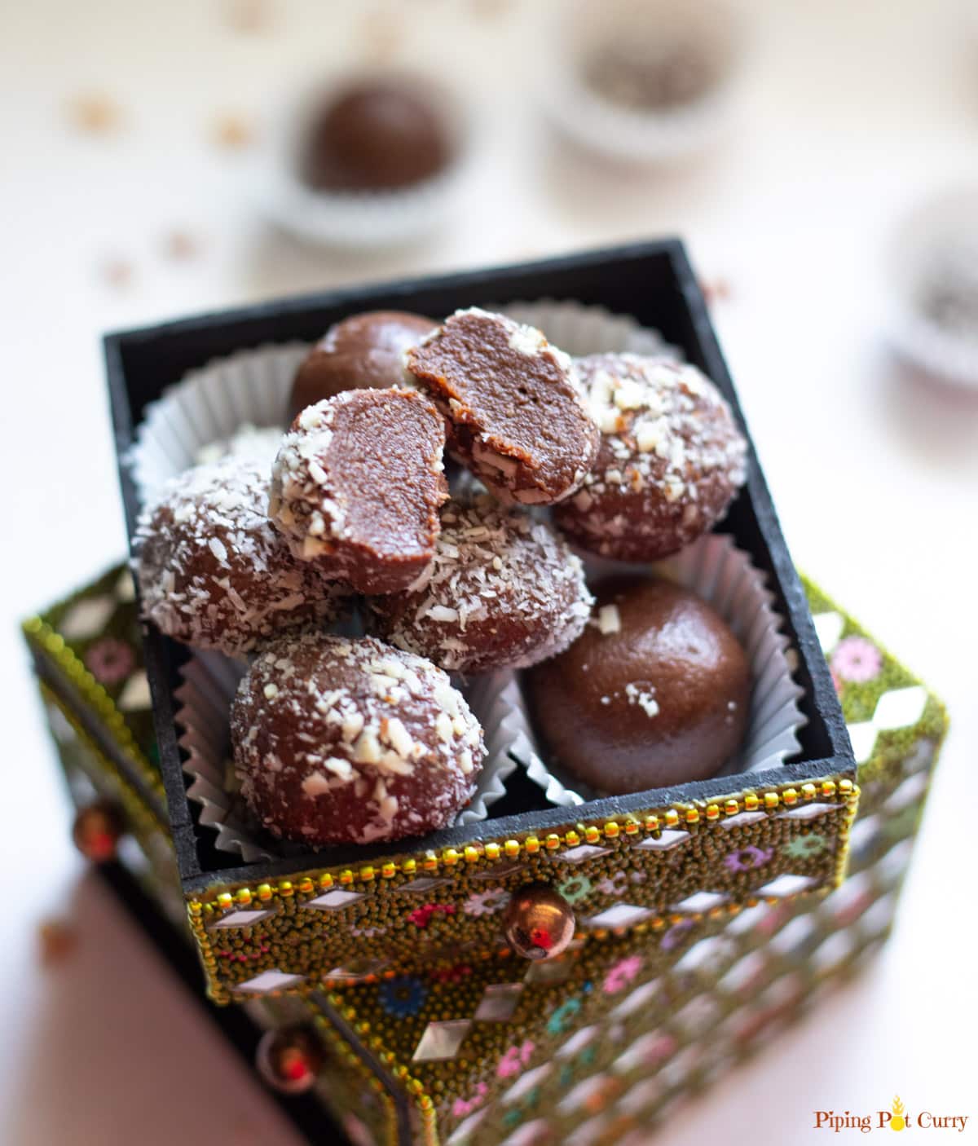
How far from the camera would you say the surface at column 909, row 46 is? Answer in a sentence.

That's 422 mm.

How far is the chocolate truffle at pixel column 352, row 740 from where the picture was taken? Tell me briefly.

Roughly 237 mm.

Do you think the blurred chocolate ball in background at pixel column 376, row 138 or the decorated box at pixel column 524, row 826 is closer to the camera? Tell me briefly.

The decorated box, it seems.

